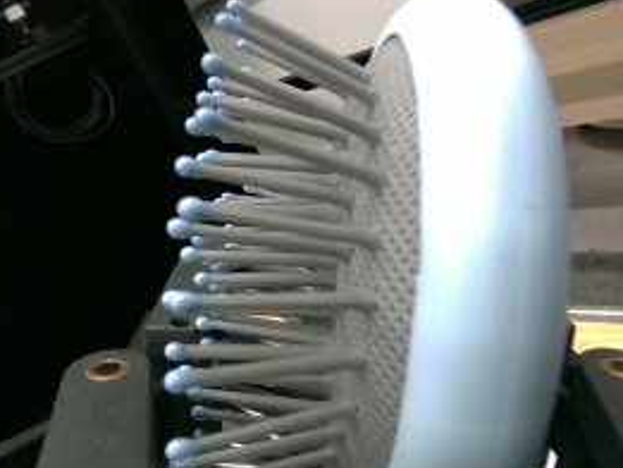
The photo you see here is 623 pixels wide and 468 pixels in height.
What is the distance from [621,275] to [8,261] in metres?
1.465

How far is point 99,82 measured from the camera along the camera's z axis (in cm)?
136.9

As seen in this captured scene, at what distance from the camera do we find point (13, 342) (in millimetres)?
1224

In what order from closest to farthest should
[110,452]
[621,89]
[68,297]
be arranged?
[110,452] → [621,89] → [68,297]

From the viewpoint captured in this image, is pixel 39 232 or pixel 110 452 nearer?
pixel 110 452

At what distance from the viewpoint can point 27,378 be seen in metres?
1.248

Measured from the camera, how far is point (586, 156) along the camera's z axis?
67.45 inches

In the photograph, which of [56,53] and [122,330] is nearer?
[56,53]

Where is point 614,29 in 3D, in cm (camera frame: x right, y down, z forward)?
(62.4, -42.0, 110.4)

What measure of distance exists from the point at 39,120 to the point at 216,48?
0.561 m

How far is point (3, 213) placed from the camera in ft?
3.973

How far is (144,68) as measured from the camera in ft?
4.343

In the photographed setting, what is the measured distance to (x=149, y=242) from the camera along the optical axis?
1.493 meters

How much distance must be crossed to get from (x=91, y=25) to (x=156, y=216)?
53.0 cm

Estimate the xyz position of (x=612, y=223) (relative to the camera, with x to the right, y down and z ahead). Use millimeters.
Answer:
(796, -27, 1408)

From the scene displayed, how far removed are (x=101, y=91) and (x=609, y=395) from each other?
1496mm

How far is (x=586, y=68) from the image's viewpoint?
117.9cm

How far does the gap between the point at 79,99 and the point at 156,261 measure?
1.612 ft

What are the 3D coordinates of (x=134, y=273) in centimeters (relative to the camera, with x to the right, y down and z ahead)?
(-50.7, 11.4, 146.3)

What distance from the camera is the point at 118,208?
4.680 feet

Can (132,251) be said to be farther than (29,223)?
Yes

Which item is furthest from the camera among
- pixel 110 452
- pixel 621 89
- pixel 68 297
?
pixel 68 297

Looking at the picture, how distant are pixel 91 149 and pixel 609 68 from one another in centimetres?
126.1
